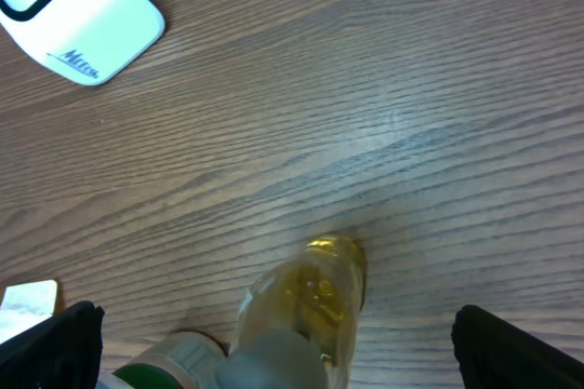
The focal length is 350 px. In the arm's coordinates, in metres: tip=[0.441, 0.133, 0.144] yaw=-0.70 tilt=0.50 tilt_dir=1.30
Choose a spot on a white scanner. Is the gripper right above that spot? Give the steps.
White scanner: at (84, 37)
Where the gripper would land: (332, 254)
Offset right in the image ~ -0.170 m
Offset up in the image ~ 0.146 m
Image right, in the arm's axes = (cos(yaw), sin(yaw)) = (cos(-0.70), sin(-0.70)) = (0.765, -0.644)
Image up, in the arm's axes = (-sin(yaw), cos(yaw)) = (0.644, 0.765)
Move = offset right * image right + offset up * image up = -0.170 * (0.765, -0.644) + 0.146 * (0.644, 0.765) = (-0.036, 0.221) m
Target = tip + move = (0.441, 0.133) + (-0.036, 0.221) = (0.405, 0.354) m
Length of the move = sqrt((-0.036)**2 + 0.221**2) = 0.224 m
Lined up (within 0.02 m)? 0.224 >= 0.02, so no
